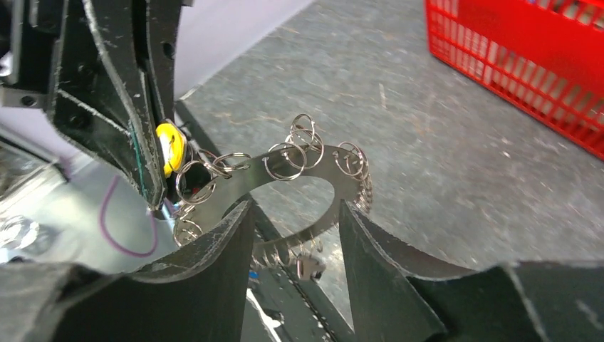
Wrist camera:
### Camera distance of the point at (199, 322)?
67 millimetres

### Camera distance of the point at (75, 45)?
153 millimetres

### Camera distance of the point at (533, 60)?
413 millimetres

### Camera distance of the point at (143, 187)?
151 millimetres

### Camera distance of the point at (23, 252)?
647 millimetres

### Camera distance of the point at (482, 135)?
499 millimetres

